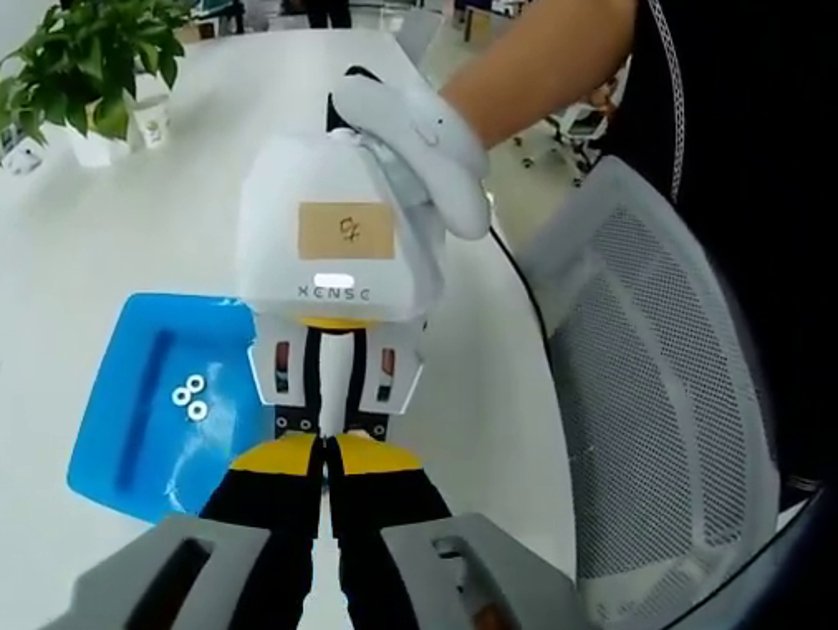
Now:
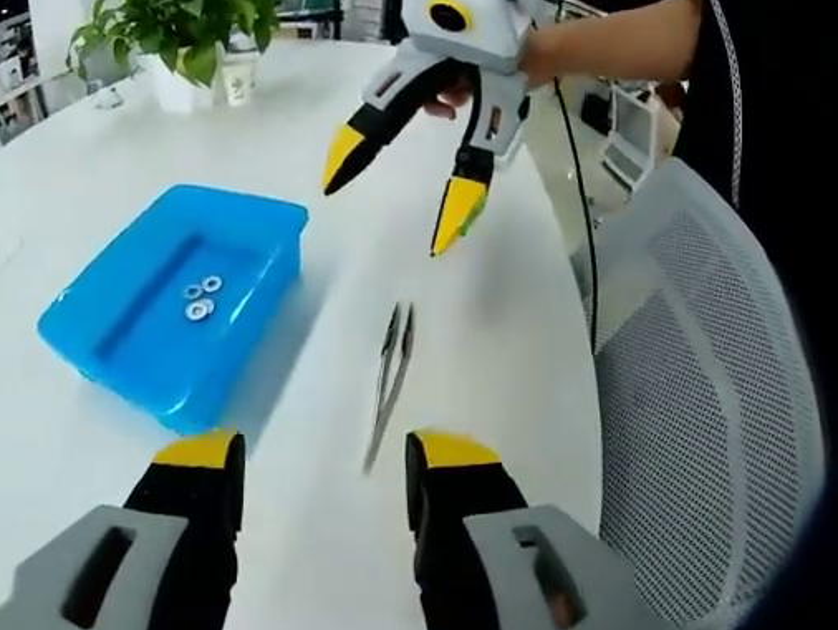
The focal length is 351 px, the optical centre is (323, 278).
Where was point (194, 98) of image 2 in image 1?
[111, 150]
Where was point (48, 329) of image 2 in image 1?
[76, 479]
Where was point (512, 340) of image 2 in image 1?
[472, 369]
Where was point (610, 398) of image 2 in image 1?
[568, 387]
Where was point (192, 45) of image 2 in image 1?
[99, 99]
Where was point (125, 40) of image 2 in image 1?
[30, 111]
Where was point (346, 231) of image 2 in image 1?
hidden
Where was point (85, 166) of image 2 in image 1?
[25, 256]
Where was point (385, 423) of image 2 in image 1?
hidden
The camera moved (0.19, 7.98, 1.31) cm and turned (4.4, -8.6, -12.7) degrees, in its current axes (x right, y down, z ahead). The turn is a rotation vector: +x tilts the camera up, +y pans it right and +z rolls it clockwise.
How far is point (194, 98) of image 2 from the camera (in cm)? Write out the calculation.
Same point in image 1: (111, 150)
Lens distortion: too large to triangulate
Estimated depth ≈ 55.6 cm
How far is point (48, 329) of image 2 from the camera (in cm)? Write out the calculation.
Same point in image 1: (76, 479)
Lens distortion: too large to triangulate
Estimated depth ≈ 16.4 cm
